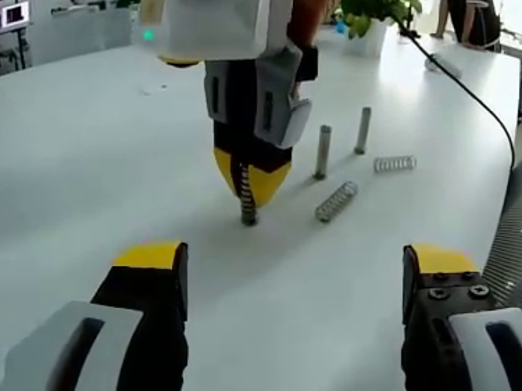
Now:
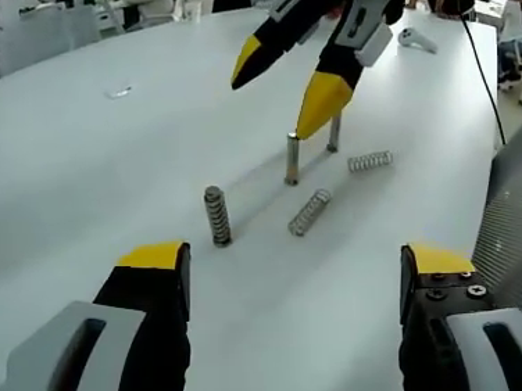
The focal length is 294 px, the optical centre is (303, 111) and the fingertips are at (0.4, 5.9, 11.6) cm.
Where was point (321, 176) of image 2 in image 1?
[347, 174]
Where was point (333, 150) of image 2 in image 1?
[360, 152]
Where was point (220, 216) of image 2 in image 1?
[249, 196]
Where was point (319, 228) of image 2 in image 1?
[343, 219]
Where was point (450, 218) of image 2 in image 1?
[469, 219]
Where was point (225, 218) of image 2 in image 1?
[252, 200]
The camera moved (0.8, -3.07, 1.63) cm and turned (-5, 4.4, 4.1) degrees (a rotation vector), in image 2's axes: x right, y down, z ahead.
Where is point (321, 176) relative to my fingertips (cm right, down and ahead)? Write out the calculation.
In image 1: (347, 174)
Lens distortion: small
With the camera's turn undone = (347, 174) rotated by (5, -4.4, -4.1) degrees = (327, 145)
Disparity in y = 145 - 176 = -31 px
Pixels from centre = 145 - 111 = 34 px
Depth = (focal length * move down - pixels from centre * move ahead) / disparity = (294 * (-3.07) - 34 * 1.63) / (-31) = (-902.58 - 55.42) / (-31) = -958 / (-31) = 30.9 cm
Right of the camera: about 1.9 cm
Down from the camera: about 7.0 cm
Offset = (right, down, depth) - fingertips = (1.9, 7.0, 30.9) - (0.4, 5.9, 11.6) = (1.5, 1.1, 19.3) cm
Between the fingers? no
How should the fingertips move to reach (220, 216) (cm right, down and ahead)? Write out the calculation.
In image 1: (249, 196)
Lens distortion: too large to triangulate
Depth: about 20.7 cm
Right of the camera: about -6.3 cm
Down from the camera: about 8.0 cm
Offset = (right, down, depth) - fingertips = (-6.3, 8.0, 20.7) - (0.4, 5.9, 11.6) = (-6.7, 2.1, 9.1) cm
Between the fingers? no
